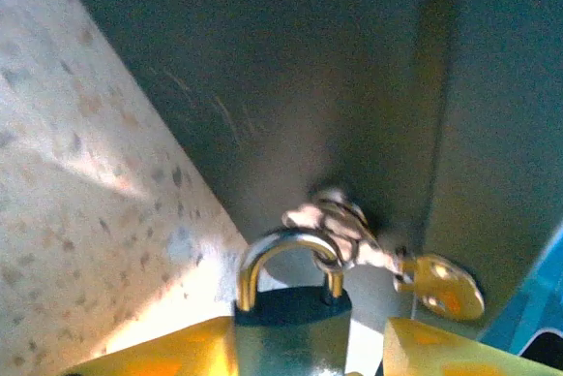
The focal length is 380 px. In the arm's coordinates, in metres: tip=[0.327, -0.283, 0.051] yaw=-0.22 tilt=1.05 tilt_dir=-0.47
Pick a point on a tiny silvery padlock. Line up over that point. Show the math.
Tiny silvery padlock: pixel (291, 329)
Where the gripper would land: (192, 271)
Gap right in the image ≈ -0.008 m (as if seen from straight overhead; perspective puts the point's pixel right of the landing spot)
Gap up in the image ≈ 0.014 m (as if seen from straight overhead; perspective puts the point's pixel below the landing spot)
Image right, in the arm's axes = (cos(yaw), sin(yaw)) = (cos(-0.22), sin(-0.22)) = (0.976, -0.218)
Image up, in the arm's axes = (-sin(yaw), cos(yaw)) = (0.218, 0.976)
Move = gap right × image right + gap up × image up = -0.008 × (0.976, -0.218) + 0.014 × (0.218, 0.976) = (-0.005, 0.015) m
New position = tip + move = (0.327, -0.283) + (-0.005, 0.015) = (0.322, -0.268) m
Distance to move = √((-0.005)² + 0.015²) = 0.016 m
Lined up already (within 0.02 m)? 0.016 < 0.02, so yes
